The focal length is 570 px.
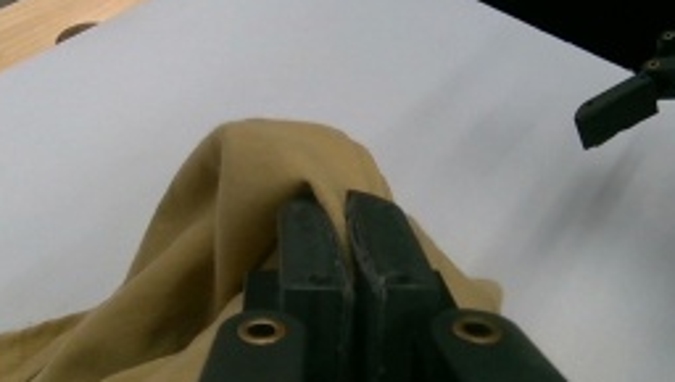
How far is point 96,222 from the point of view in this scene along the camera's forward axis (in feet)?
1.00

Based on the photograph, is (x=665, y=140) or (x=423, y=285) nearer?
(x=423, y=285)

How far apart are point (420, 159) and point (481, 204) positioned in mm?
47

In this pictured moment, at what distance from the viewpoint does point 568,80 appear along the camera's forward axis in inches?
17.70

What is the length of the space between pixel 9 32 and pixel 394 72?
300 mm

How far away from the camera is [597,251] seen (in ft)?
1.13

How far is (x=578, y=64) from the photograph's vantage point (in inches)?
18.30

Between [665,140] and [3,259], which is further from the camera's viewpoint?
[665,140]

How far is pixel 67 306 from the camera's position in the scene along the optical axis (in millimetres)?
271

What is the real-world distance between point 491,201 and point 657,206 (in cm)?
10.6

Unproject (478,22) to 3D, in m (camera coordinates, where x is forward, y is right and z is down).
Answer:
(0.486, 0.114, -0.138)

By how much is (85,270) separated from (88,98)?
13.4cm

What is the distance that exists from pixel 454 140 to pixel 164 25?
231 millimetres

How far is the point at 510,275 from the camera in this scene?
0.33 meters

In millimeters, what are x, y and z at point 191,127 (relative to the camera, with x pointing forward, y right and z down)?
(363, -95, -41)

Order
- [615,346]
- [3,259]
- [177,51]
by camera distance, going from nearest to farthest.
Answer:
[3,259] < [615,346] < [177,51]

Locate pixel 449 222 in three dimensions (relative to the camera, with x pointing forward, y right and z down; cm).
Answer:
(34.4, 6.5, 1.9)

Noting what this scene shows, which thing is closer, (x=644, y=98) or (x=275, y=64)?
(x=644, y=98)

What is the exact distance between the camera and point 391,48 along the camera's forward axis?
446 millimetres

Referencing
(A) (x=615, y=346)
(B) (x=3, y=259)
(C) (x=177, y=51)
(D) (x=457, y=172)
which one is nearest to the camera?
(B) (x=3, y=259)

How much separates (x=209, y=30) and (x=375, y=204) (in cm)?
35.9

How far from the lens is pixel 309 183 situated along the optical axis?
0.12 metres

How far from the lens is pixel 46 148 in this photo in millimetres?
334
